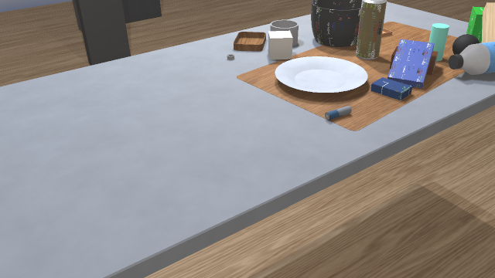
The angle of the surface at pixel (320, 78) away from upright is 90°.
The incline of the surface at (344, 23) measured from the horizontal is 87°.
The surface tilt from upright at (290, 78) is 69°.
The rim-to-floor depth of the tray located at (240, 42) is 1.6cm.
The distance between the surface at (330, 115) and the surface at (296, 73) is 20.6cm.
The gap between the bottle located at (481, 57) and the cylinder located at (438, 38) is 5.2cm.
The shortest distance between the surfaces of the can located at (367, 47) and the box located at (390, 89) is 13.3cm.
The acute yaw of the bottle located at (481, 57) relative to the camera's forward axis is 76°.
